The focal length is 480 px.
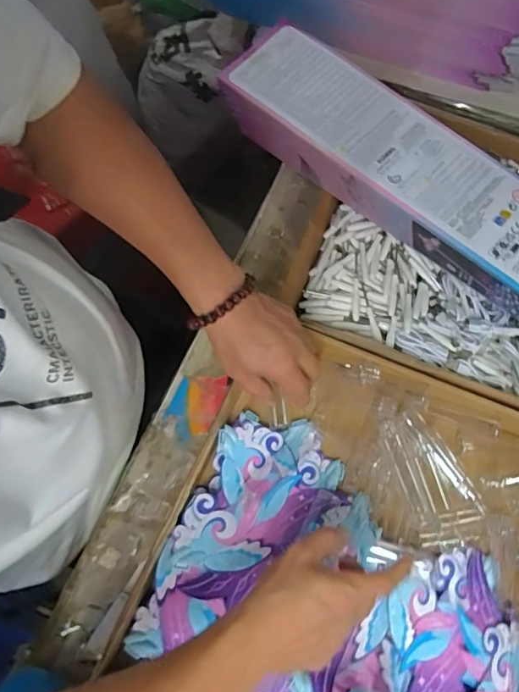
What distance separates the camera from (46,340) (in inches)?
13.43

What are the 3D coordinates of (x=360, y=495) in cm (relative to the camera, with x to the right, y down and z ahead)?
(10.9, 15.3, 50.4)

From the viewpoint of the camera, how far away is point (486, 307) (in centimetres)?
52.6

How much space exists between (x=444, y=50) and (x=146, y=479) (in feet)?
2.157

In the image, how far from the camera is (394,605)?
0.459 meters

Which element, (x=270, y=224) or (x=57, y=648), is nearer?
(x=57, y=648)

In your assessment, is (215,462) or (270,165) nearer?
(215,462)

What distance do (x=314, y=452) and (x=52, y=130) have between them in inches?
14.84

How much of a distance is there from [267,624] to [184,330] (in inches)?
18.33

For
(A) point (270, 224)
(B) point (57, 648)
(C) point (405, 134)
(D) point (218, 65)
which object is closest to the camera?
(C) point (405, 134)

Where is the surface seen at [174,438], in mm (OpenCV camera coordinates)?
(-85, 95, 553)

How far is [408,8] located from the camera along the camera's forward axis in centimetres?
54.8

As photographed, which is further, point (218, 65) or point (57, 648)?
point (218, 65)

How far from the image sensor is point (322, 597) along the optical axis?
37.4 centimetres

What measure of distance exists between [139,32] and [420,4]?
101.8 centimetres

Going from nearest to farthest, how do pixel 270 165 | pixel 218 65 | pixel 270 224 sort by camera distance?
pixel 270 224 → pixel 218 65 → pixel 270 165

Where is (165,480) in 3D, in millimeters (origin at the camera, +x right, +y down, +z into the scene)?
(-91, 136, 542)

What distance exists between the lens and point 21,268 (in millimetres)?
347

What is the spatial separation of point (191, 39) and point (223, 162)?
0.941ft

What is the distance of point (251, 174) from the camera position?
48.48 inches

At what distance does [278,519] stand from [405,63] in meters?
0.630

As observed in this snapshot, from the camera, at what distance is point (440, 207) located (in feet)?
1.395

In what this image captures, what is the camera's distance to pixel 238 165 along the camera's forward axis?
1.231m
